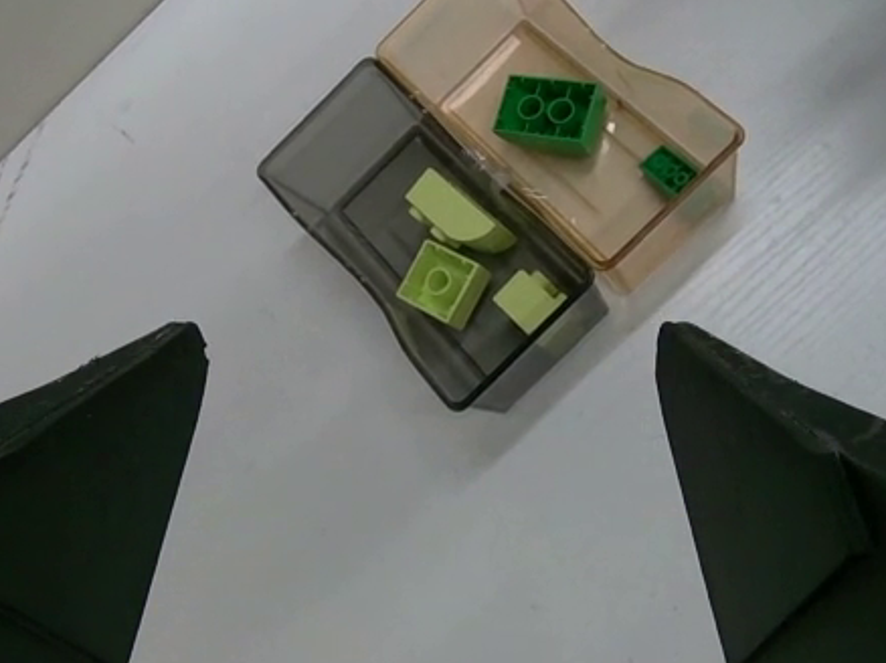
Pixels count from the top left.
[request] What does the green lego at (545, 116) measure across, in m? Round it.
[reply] Approximately 0.05 metres
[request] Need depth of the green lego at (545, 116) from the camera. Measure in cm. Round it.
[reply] Approximately 39 centimetres
